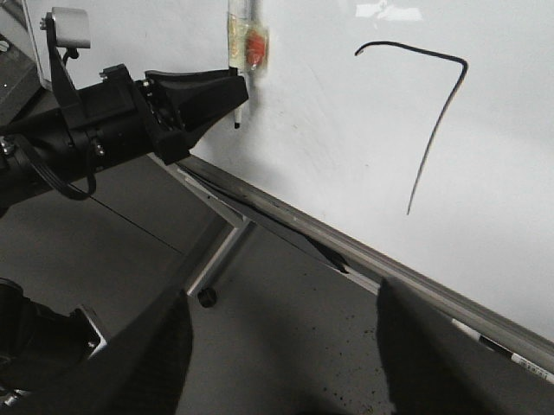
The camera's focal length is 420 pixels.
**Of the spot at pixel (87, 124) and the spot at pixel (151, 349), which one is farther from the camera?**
The spot at pixel (87, 124)

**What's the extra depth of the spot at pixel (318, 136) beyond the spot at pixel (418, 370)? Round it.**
26 cm

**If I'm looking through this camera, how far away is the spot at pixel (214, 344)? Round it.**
139 cm

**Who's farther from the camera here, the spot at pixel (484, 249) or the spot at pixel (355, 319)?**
The spot at pixel (355, 319)

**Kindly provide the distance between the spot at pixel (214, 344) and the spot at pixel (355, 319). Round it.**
48 cm

